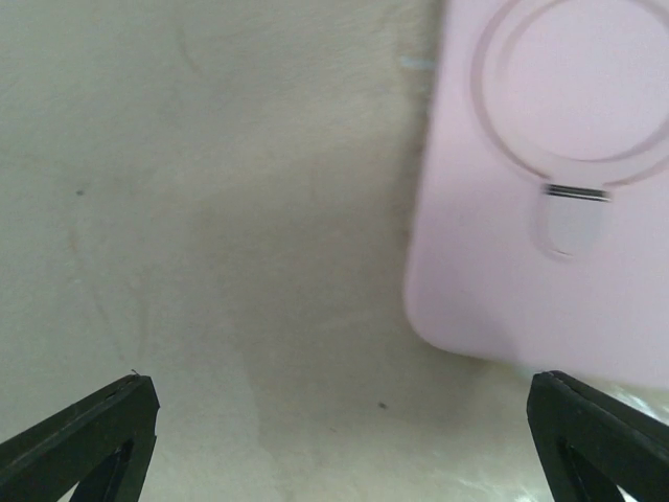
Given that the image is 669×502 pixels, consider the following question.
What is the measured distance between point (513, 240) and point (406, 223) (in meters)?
0.030

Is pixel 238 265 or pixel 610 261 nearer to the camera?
pixel 610 261

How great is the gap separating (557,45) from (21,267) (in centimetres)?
18.1

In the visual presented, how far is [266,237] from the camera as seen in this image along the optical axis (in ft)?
0.414

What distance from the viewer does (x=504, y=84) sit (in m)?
0.107

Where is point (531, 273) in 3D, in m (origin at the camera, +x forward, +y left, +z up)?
(0.111, -0.053, -0.006)

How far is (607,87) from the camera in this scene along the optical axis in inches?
4.01

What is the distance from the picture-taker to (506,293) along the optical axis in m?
0.113

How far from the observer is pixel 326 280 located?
0.122 meters

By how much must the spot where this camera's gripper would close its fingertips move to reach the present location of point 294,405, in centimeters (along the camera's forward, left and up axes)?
(2.7, 1.4, -1.2)

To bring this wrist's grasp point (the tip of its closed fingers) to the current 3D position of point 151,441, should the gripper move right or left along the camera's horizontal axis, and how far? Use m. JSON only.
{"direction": "left", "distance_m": 0.044}

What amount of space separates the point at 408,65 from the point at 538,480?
4.84 inches

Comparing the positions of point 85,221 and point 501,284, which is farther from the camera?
point 85,221

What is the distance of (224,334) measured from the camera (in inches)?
5.01

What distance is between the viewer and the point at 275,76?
12.8cm

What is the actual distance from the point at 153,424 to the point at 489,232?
99mm

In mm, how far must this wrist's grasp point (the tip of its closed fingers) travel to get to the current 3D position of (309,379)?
28

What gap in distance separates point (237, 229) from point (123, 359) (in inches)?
2.26

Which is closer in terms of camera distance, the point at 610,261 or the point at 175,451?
the point at 610,261

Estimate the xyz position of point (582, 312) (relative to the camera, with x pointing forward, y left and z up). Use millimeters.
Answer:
(108, -66, -16)

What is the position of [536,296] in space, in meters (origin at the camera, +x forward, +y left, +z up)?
(0.111, -0.055, -0.012)

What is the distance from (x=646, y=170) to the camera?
102 mm

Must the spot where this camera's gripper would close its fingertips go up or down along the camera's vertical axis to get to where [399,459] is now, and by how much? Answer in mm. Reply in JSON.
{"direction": "down", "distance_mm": 26}

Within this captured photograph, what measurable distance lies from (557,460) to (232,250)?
10.0cm

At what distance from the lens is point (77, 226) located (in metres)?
0.138
